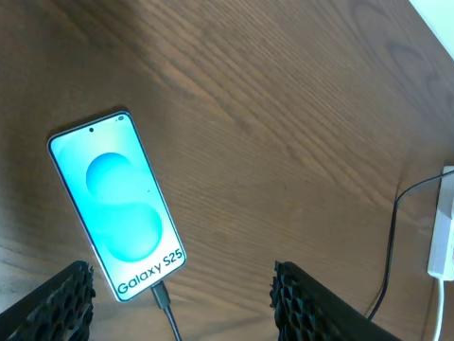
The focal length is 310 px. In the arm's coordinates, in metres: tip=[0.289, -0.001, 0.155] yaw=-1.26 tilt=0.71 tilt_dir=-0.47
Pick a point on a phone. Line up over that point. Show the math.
Phone: at (97, 152)
Going straight down, the gripper lands at: (68, 219)
Error right in the image ~ 0.018 m
Error up in the image ~ 0.051 m
Image right, in the arm's axes = (cos(yaw), sin(yaw)) = (cos(-1.26), sin(-1.26)) = (0.306, -0.952)
Image up, in the arm's axes = (-sin(yaw), cos(yaw)) = (0.952, 0.306)
Move = error right * image right + error up * image up = 0.018 * (0.306, -0.952) + 0.051 * (0.952, 0.306) = (0.054, -0.002) m
Goal = tip + move = (0.289, -0.001) + (0.054, -0.002) = (0.343, -0.003) m
Distance to move = sqrt(0.054**2 + (-0.002)**2) = 0.054 m
Lined up before the move (within 0.02 m)? 0.054 >= 0.02, so no
